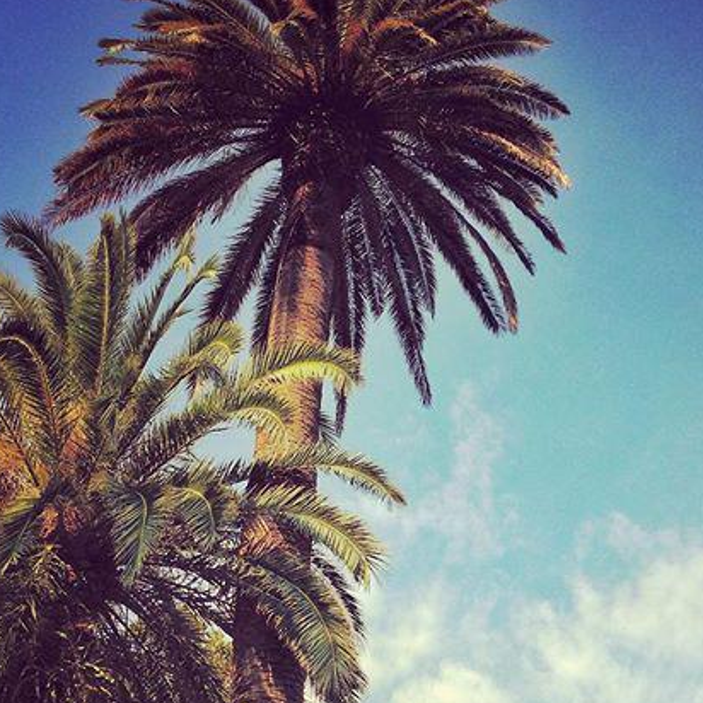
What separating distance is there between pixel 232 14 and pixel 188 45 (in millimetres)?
751

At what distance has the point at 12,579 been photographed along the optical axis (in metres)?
9.74

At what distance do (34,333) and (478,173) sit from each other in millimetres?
6851

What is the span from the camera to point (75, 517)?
10194mm

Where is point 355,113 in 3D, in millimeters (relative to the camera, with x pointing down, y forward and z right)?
(-3381, 13502, 69)

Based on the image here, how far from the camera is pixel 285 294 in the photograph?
12903 mm

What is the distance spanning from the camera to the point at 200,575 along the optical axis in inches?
408

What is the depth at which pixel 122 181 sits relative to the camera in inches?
552

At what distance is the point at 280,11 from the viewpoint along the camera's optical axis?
43.7ft

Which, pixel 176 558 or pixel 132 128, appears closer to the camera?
pixel 176 558

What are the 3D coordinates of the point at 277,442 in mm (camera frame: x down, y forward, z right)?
(1037, 10781, -837)

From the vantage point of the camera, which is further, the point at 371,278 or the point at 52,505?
the point at 371,278

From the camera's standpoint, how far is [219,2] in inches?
524

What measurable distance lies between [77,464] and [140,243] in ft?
14.9

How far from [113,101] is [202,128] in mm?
1264

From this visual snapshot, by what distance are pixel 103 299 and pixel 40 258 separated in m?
1.23

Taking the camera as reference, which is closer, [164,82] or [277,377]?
[277,377]

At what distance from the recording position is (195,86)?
524 inches

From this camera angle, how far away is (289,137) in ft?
45.5

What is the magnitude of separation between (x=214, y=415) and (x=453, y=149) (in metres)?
5.88

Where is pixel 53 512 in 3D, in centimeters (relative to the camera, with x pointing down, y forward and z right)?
(169, 1009, -311)
